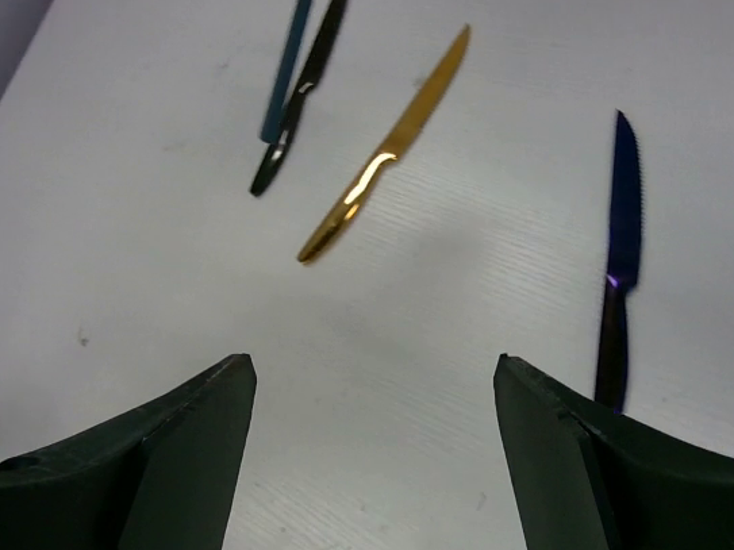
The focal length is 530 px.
larger camera distance the surface at (60, 75) or the surface at (319, 47) ... the surface at (60, 75)
farther from viewpoint the surface at (111, 249) vs the surface at (457, 452) ... the surface at (111, 249)
the black knife @ (298, 97) distance from lens ... 17 inches
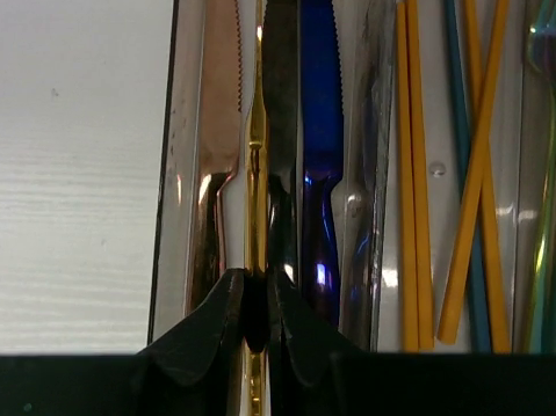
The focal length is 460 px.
the copper knife @ (216, 114) distance from lens ... 9 inches
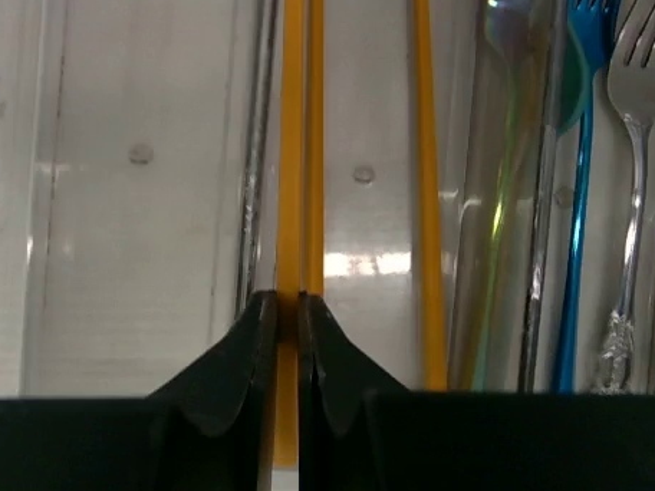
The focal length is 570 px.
the silver fork @ (644, 99) distance from lens ... 9 inches
